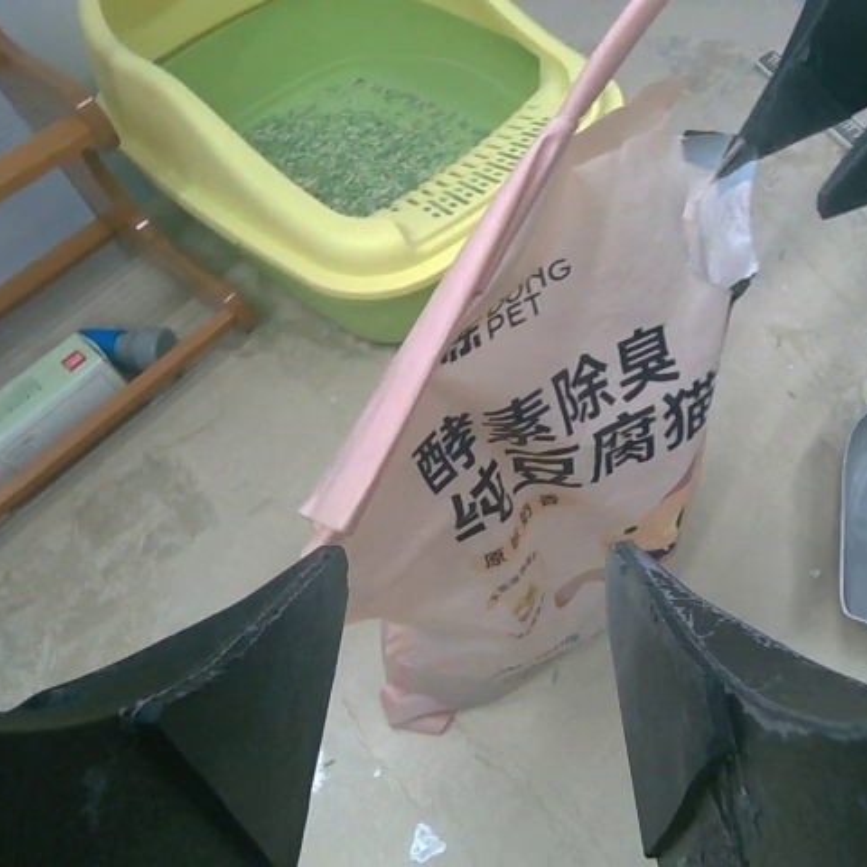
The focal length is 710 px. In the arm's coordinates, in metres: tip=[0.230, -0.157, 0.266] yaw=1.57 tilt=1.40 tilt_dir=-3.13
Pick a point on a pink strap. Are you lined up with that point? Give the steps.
Pink strap: pixel (336, 504)
Where the gripper would land if it went straight down: (537, 750)
Error right in the image ≈ -0.031 m
Error up in the image ≈ 0.014 m
Image right, in the arm's axes = (cos(yaw), sin(yaw)) = (cos(1.57), sin(1.57)) = (0.001, 1.000)
Image up, in the arm's axes = (-sin(yaw), cos(yaw)) = (-1.000, 0.001)
Move = error right × image right + error up × image up = -0.031 × (0.001, 1.000) + 0.014 × (-1.000, 0.001) = (-0.014, -0.031) m
Goal = tip + move = (0.230, -0.157) + (-0.014, -0.031) = (0.216, -0.188) m
Distance to move = √((-0.014)² + (-0.031)²) = 0.034 m
Lined up (within 0.02 m)? 0.034 ≥ 0.02, so no
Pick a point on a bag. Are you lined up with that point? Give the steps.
Bag: pixel (530, 441)
Where the gripper would land if it went straight down: (537, 750)
Error right in the image ≈ 0.010 m
Error up in the image ≈ 0.066 m
Image right, in the arm's axes = (cos(yaw), sin(yaw)) = (cos(1.57), sin(1.57)) = (0.001, 1.000)
Image up, in the arm's axes = (-sin(yaw), cos(yaw)) = (-1.000, 0.001)
Move = error right × image right + error up × image up = 0.010 × (0.001, 1.000) + 0.066 × (-1.000, 0.001) = (-0.066, 0.010) m
Goal = tip + move = (0.230, -0.157) + (-0.066, 0.010) = (0.164, -0.147) m
Distance to move = √((-0.066)² + 0.010²) = 0.067 m
Lined up (within 0.02 m)? 0.067 ≥ 0.02, so no
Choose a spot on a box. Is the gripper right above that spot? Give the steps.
Box: pixel (73, 380)
Where the gripper would land if it went straight down: (537, 750)
Error right in the image ≈ -0.281 m
Error up in the image ≈ 0.208 m
Image right, in the arm's axes = (cos(yaw), sin(yaw)) = (cos(1.57), sin(1.57)) = (0.001, 1.000)
Image up, in the arm's axes = (-sin(yaw), cos(yaw)) = (-1.000, 0.001)
Move = error right × image right + error up × image up = -0.281 × (0.001, 1.000) + 0.208 × (-1.000, 0.001) = (-0.208, -0.281) m
Goal = tip + move = (0.230, -0.157) + (-0.208, -0.281) = (0.022, -0.438) m
Distance to move = √((-0.208)² + (-0.281)²) = 0.350 m
Lined up (within 0.02 m)? 0.350 ≥ 0.02, so no
